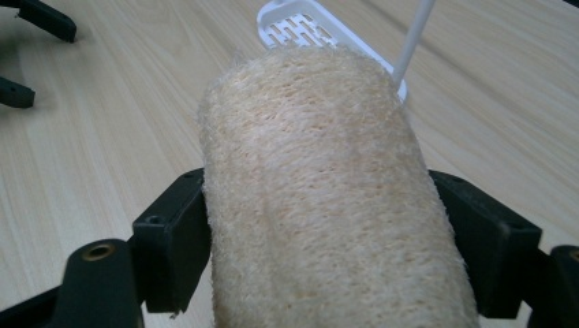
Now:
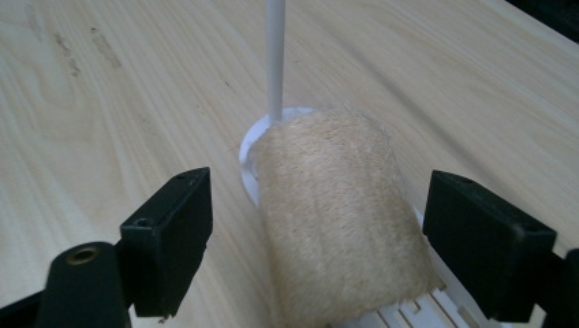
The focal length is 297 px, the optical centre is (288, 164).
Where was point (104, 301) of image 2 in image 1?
on the gripper
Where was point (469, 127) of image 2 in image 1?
[404, 11]
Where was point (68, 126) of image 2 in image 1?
[154, 16]
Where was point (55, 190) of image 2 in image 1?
[151, 43]
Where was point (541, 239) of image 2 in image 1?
on the gripper
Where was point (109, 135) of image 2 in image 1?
[179, 19]
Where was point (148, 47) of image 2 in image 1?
out of view
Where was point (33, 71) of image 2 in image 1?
out of view
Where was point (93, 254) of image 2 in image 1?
on the gripper
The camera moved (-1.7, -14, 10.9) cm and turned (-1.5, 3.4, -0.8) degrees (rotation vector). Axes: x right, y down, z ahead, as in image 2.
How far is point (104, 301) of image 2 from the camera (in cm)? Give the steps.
In image 1: it moves with the camera, so can't triangulate
Depth by eye ≈ 4.9 cm
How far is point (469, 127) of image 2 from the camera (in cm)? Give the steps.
In image 1: (404, 11)
Lens distortion: small
Corrected for the turn = (404, 11) rotated by (1.5, -3.4, 0.8) degrees = (388, 6)
Parallax in y = 6 − 127 = -121 px
Pixels from centre = 6 − 164 = -158 px
Depth = (focal length × move down − pixels from centre × move ahead) ÷ parallax = (297 × (-14) − (-158) × 10.9) ÷ (-121) = (-4158 − (-1722.2)) ÷ (-121) = -2435.8 ÷ (-121) = 20.1 cm
